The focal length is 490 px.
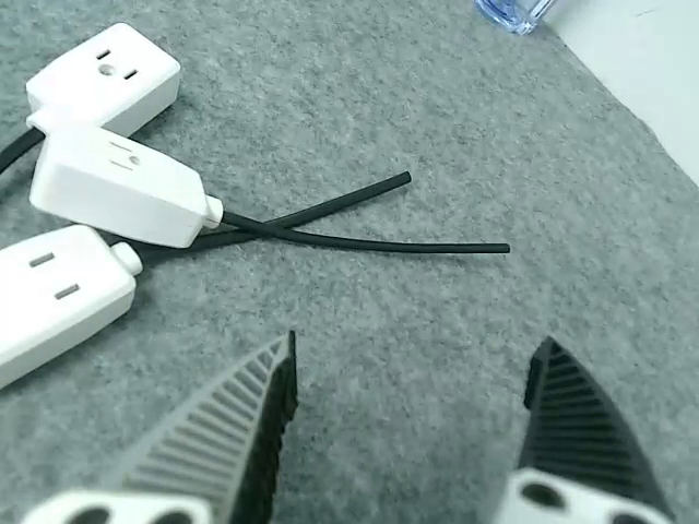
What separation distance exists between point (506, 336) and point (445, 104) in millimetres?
115

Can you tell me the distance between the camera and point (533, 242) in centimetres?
22.2

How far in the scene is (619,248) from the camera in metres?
0.245

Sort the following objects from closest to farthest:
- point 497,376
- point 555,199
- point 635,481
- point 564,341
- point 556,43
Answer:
point 635,481 → point 497,376 → point 564,341 → point 555,199 → point 556,43

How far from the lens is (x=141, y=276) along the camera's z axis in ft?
0.480

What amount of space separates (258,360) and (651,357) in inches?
7.58

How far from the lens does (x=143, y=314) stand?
14.3cm

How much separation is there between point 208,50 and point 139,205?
0.091 metres

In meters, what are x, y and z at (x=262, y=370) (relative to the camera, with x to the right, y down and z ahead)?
(-0.019, 0.024, 0.109)

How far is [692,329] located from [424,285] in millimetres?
152

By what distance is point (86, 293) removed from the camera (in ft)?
0.400

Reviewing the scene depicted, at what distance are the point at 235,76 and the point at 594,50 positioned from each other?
240mm

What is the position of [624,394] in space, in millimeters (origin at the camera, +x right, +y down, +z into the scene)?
(116, 55, 207)

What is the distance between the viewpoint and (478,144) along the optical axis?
9.25 inches

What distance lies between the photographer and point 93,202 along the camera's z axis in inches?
5.00

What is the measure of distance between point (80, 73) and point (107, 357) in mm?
87

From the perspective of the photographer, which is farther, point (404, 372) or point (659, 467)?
point (659, 467)

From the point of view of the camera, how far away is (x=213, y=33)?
0.643 ft

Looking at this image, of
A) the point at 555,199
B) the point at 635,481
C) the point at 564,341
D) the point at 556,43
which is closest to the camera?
the point at 635,481

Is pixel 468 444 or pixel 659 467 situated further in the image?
pixel 659 467

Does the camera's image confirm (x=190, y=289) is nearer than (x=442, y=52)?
Yes

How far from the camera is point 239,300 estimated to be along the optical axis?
0.156m

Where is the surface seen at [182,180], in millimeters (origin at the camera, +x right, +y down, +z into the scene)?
(-48, -24, 144)
